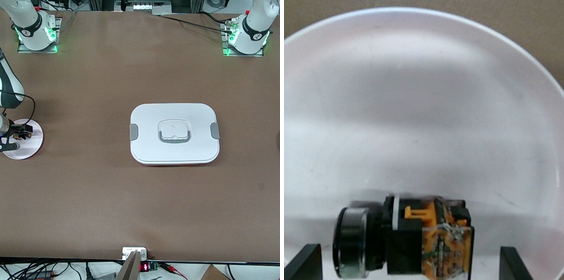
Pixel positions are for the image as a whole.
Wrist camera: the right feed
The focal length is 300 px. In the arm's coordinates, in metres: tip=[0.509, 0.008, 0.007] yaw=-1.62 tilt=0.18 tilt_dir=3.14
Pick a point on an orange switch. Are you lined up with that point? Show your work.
Orange switch: at (416, 238)
Spot straight below the gripper: (413, 253)
Error right in the image ≈ 0.003 m
Error up in the image ≈ 0.020 m
Image right, in the arm's axes = (cos(yaw), sin(yaw)) = (cos(-1.62), sin(-1.62)) = (-0.049, -0.999)
Image up, in the arm's axes = (-sin(yaw), cos(yaw)) = (0.999, -0.049)
Move = error right × image right + error up × image up = 0.003 × (-0.049, -0.999) + 0.020 × (0.999, -0.049) = (0.020, -0.004) m
Target = tip + move = (0.509, 0.008) + (0.020, -0.004) = (0.529, 0.004) m
Distance to move = √(0.020² + (-0.004)²) = 0.02040 m
Lined up (within 0.02 m)? 0.02040 ≥ 0.02, so no
